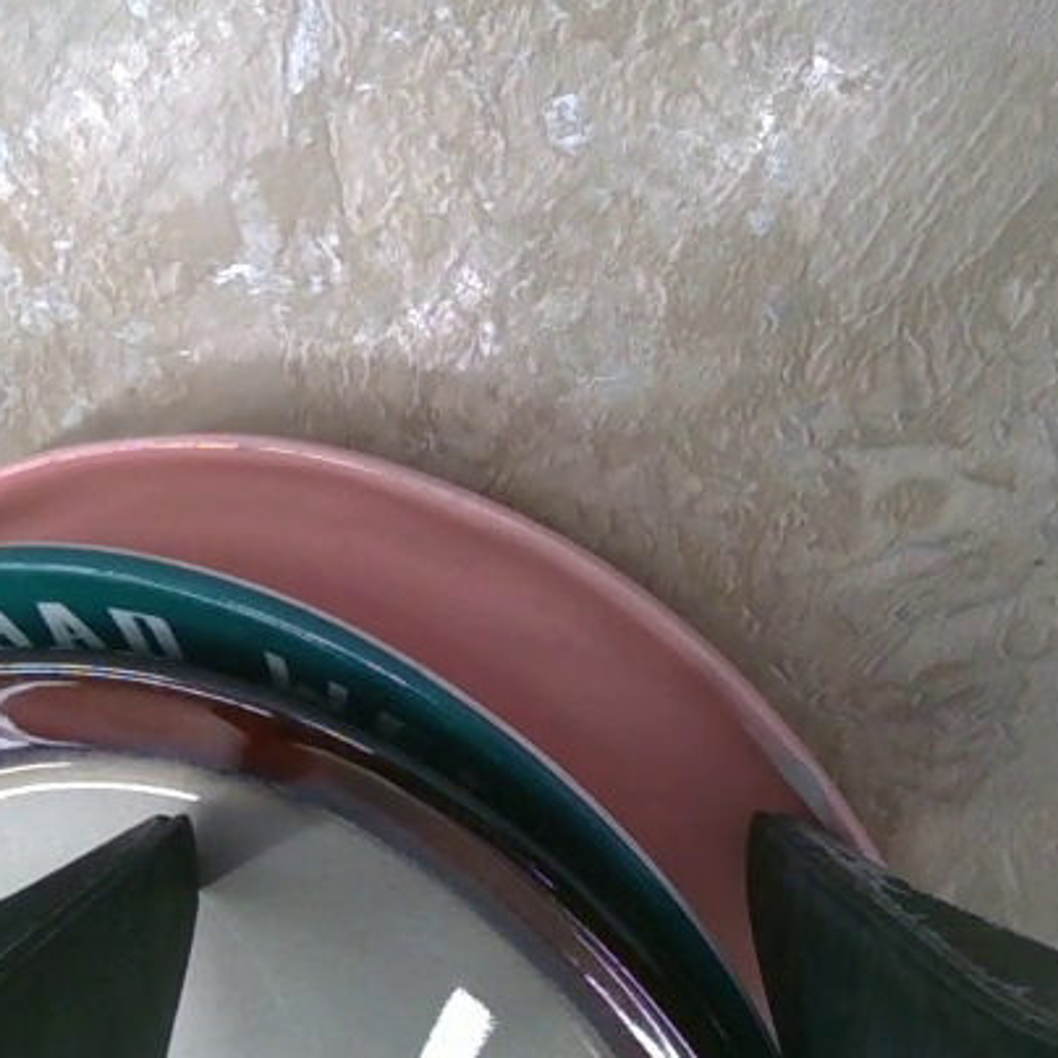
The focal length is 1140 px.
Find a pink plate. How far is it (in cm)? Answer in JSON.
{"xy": [310, 519], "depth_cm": 14.8}
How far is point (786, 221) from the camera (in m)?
0.14
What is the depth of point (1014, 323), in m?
0.13
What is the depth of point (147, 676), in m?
0.13
